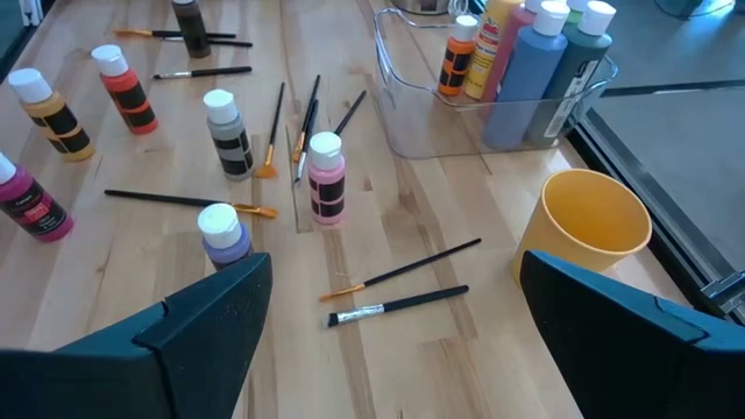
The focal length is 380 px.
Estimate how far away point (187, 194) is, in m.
0.402
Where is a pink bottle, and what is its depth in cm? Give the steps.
Position in the image: (327, 158)
Opposite edges: (309, 178), (343, 178)
Apparent size = 343 - 309 = 34 px
Actual size ≈ 3.1 cm
Distance from the camera = focal length × actual size / apparent size = 380 × 3.1 / 34 = 34.6 cm
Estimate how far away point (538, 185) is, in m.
0.441
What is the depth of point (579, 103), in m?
0.422
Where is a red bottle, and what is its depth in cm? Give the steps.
Position in the image: (120, 79)
Opposite edges: (111, 96), (139, 82)
Apparent size = √((139 - 111)² + (96 - 82)²) = 31 px
Actual size ≈ 3.3 cm
Distance from the camera = focal length × actual size / apparent size = 380 × 3.3 / 31 = 40.5 cm
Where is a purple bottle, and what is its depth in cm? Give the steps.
Position in the image: (226, 242)
Opposite edges: (203, 243), (242, 224)
Apparent size = √((242 - 203)² + (243 - 224)²) = 43 px
Actual size ≈ 3.0 cm
Distance from the camera = focal length × actual size / apparent size = 380 × 3.0 / 43 = 26.5 cm
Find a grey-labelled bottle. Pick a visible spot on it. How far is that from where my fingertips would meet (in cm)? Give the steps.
Where the fingertips would meet: pixel (406, 271), depth ≈ 10.9 cm
Grey-labelled bottle: pixel (226, 126), depth ≈ 36.1 cm
Ahead = object depth - fingertip depth = 36.1 - 10.9 = 25.2 cm
Right of the fingertips ≈ -14.8 cm
Down from the fingertips ≈ -9.5 cm
Distance = √(ahead² + right² + down²) = √(25.2² + (-14.8)² + (-9.5)²) = 30.7 cm
